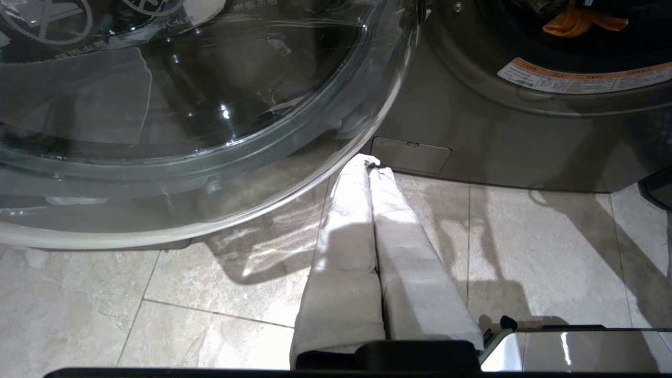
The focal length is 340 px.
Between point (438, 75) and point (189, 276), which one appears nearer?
point (438, 75)

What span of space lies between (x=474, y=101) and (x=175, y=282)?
0.70 metres

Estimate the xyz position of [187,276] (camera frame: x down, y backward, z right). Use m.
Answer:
(0.182, -0.755, -0.322)

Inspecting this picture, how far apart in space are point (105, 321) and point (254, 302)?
0.32m

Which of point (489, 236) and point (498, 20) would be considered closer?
point (498, 20)

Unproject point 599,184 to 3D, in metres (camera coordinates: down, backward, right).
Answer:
(-0.022, -0.763, 0.598)

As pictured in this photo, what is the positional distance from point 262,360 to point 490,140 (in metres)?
0.62

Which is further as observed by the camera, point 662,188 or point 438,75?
point 662,188

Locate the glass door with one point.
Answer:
(184, 105)

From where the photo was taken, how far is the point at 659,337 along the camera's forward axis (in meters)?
0.46

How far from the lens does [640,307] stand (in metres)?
0.71

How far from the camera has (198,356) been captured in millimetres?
693

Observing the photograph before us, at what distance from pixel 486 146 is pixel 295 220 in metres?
0.44

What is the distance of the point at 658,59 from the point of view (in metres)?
0.49

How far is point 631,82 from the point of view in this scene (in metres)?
0.52

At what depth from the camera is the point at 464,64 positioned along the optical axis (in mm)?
517

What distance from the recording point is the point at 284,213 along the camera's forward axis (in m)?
0.81

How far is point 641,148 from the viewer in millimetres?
626
